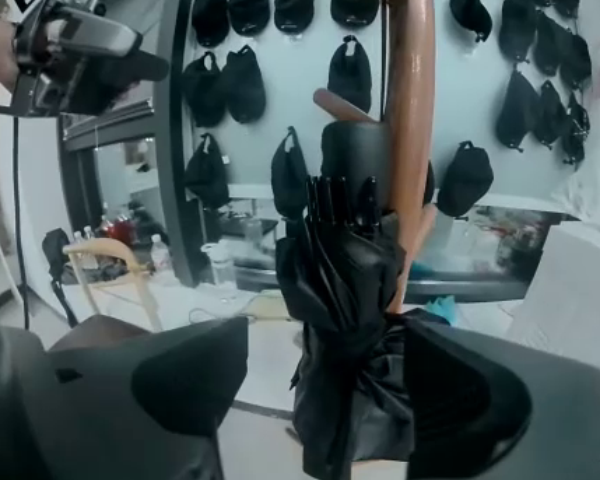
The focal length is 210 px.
How much further from the camera does pixel column 168, row 207 appear to be than pixel column 473, row 336? Tell me briefly.
=> It's 66.7 cm deeper.
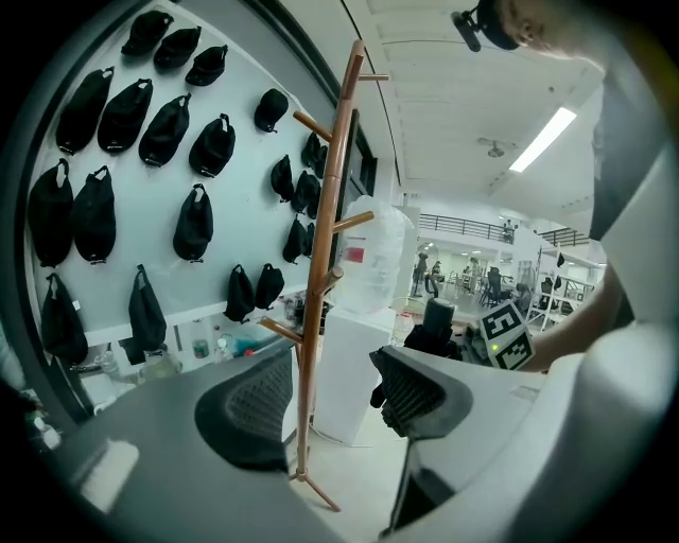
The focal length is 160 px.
How much further from the camera does pixel column 471, row 300 appear to be than pixel column 285, row 292? Tell me briefly.
=> It's 249.1 cm deeper.
